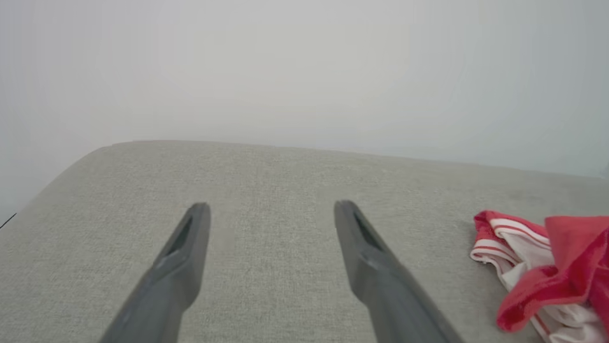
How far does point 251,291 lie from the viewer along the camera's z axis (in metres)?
0.237

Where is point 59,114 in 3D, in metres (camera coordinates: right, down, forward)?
(-0.469, -0.109, 0.548)

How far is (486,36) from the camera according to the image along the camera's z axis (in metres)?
0.551

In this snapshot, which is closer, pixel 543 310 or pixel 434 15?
pixel 543 310

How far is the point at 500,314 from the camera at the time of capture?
23.0 cm

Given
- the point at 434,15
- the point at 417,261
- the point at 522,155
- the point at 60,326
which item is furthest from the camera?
the point at 522,155

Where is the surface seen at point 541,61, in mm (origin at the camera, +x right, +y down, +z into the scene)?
(428, -199, 587)

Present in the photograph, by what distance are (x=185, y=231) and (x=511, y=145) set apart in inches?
29.60

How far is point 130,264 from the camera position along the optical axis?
0.245 m

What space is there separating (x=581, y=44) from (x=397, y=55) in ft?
1.099

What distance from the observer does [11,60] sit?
487 millimetres

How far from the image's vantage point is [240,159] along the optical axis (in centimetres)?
40.3

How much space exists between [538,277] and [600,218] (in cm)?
5.4

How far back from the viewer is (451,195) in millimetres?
352

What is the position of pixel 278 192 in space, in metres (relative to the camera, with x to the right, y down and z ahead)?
(-0.030, 0.023, 0.347)

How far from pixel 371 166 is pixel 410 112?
0.270 m

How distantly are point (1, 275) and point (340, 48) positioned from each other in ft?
1.727

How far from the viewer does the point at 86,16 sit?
1.523ft

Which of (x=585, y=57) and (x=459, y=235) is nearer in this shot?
(x=459, y=235)

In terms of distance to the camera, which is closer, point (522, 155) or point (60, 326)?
point (60, 326)

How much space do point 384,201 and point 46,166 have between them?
681mm

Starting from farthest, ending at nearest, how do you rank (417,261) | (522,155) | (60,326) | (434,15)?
(522,155), (434,15), (417,261), (60,326)

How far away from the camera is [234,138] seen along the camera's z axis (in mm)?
609
